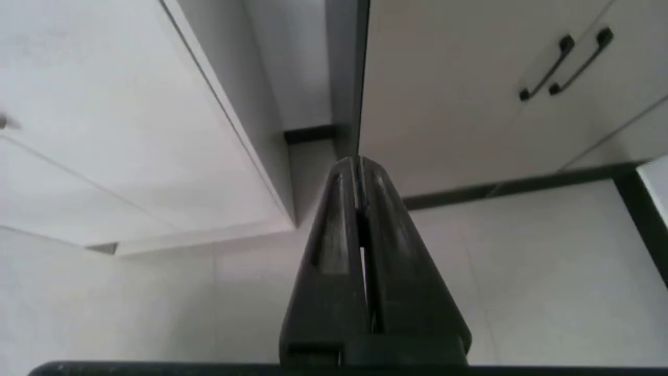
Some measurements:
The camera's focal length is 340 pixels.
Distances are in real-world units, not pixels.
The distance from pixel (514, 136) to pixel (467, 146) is 0.10 meters.
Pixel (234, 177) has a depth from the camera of 0.67 meters.
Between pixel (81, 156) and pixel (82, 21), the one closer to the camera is pixel (82, 21).
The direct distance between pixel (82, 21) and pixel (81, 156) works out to 0.28 meters.
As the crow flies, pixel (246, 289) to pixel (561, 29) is 1.00 meters.
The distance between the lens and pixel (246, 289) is 1.07 meters.
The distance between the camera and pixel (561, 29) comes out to 0.44 meters.
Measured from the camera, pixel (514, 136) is 0.71 meters away.
